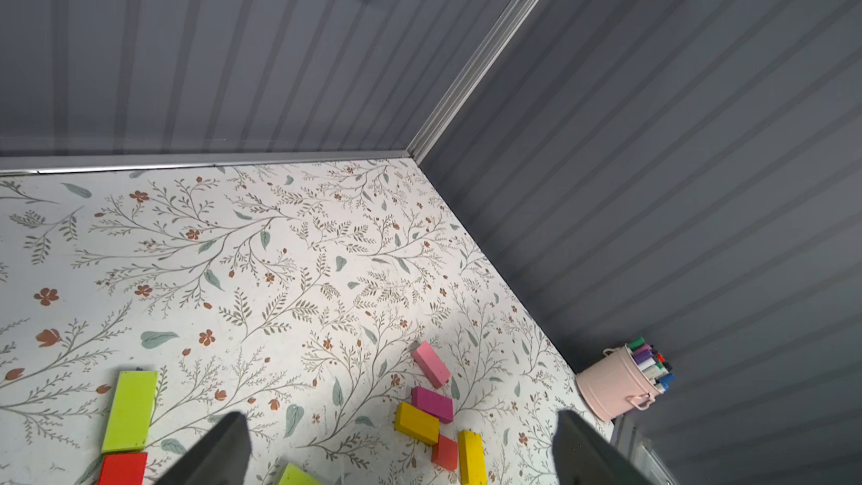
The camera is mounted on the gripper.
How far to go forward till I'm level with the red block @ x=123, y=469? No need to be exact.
11 cm
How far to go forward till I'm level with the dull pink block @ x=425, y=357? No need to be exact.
32 cm
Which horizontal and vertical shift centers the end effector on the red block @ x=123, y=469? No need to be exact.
Left by 22 cm, down by 20 cm
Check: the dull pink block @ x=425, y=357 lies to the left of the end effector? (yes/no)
No
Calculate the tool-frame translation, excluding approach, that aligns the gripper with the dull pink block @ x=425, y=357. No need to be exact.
Right by 4 cm, down by 31 cm
